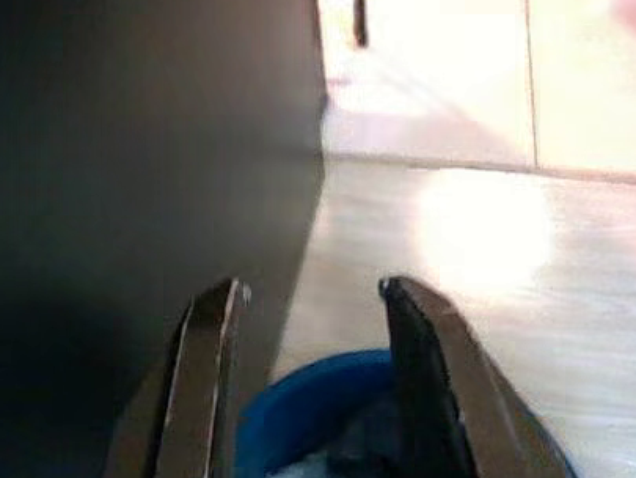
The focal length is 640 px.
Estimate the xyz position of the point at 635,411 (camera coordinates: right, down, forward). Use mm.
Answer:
(350, 189, 750)

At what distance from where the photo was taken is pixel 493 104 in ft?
3.38

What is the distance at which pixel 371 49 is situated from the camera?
111.6 cm

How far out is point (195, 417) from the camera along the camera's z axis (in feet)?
0.25

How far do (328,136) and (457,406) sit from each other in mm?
936

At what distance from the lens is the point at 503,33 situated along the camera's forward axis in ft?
3.71

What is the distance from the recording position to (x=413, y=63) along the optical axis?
1.09 m

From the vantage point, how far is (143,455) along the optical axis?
72mm

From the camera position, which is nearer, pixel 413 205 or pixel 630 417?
pixel 630 417

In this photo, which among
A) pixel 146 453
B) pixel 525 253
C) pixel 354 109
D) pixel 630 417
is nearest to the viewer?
pixel 146 453

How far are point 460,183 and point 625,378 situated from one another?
0.33 meters

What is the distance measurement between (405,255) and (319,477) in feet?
1.20

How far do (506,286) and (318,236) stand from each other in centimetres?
25.5

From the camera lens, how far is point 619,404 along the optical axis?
755 mm

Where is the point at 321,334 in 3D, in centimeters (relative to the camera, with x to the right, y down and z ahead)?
(0.3, 11.9, 81.7)

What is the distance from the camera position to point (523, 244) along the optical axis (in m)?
0.88

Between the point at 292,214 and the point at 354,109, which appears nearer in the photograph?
the point at 292,214

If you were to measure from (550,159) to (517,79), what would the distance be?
0.590ft

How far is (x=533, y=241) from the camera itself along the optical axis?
0.88 meters

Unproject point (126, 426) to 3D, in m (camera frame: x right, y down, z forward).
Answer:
(-0.023, 0.022, 0.076)

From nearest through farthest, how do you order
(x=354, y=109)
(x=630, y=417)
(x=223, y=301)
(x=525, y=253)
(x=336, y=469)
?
(x=223, y=301) → (x=336, y=469) → (x=630, y=417) → (x=525, y=253) → (x=354, y=109)

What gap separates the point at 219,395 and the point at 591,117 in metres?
1.04

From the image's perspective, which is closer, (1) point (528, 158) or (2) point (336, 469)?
(2) point (336, 469)
